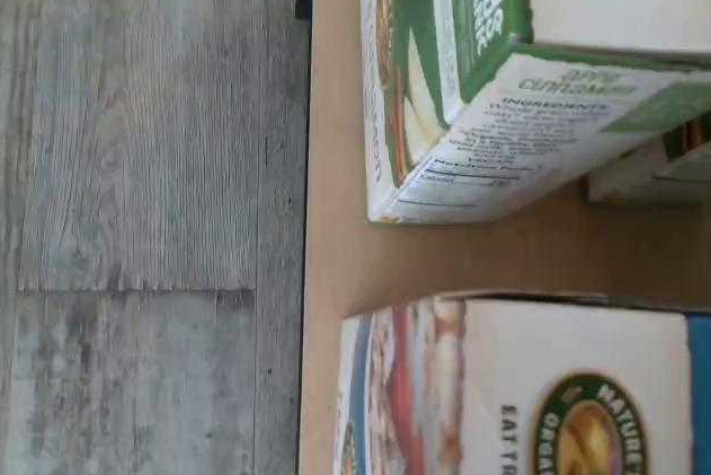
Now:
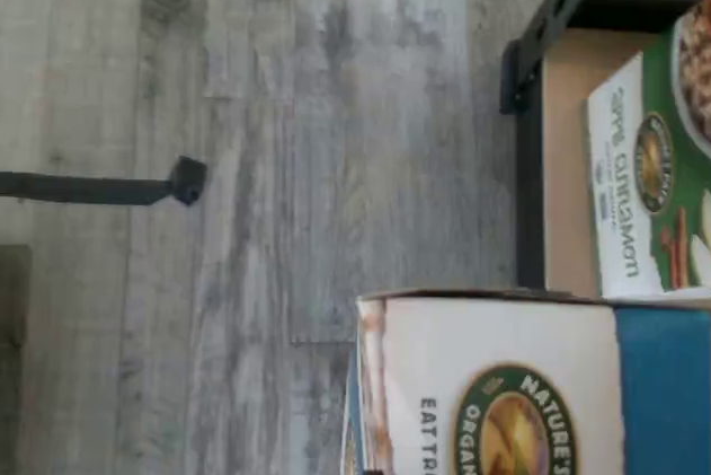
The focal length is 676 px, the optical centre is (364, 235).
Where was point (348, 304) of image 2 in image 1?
[96, 243]
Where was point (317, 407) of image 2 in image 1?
[47, 370]
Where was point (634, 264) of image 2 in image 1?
[379, 163]
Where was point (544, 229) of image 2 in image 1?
[308, 138]
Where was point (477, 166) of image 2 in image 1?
[267, 80]
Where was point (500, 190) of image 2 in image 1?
[294, 109]
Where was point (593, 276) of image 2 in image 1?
[363, 196]
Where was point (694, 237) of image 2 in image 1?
[405, 99]
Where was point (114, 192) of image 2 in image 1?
out of view
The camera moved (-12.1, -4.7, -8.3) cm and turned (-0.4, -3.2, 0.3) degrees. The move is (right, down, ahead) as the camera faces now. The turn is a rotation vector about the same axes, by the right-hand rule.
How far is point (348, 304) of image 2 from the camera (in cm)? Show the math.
Same point in image 1: (96, 243)
Lens distortion: small
With the camera's turn undone = (96, 243) rotated by (0.4, 3.2, -0.3) degrees = (139, 239)
Shift in x = 139 - 348 = -209 px
Pixels from centre = 139 - 364 = -225 px
Depth = (focal length * move right - pixels from centre * move ahead) / shift = (676 * (-12.1) - (-225) * (-8.3)) / (-209) = (-8179.6 - 1867.5) / (-209) = -10047.1 / (-209) = 48.1 cm
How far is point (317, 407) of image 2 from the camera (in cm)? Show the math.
Same point in image 1: (47, 370)
Lens distortion: small
With the camera's turn undone = (47, 370) rotated by (0.4, 3.2, -0.3) degrees = (93, 363)
Shift in x = 93 - 317 = -224 px
Pixels from centre = 93 - 364 = -271 px
Depth = (focal length * move right - pixels from centre * move ahead) / shift = (676 * (-12.1) - (-271) * (-8.3)) / (-224) = (-8179.6 - 2249.3) / (-224) = -10428.9 / (-224) = 46.6 cm
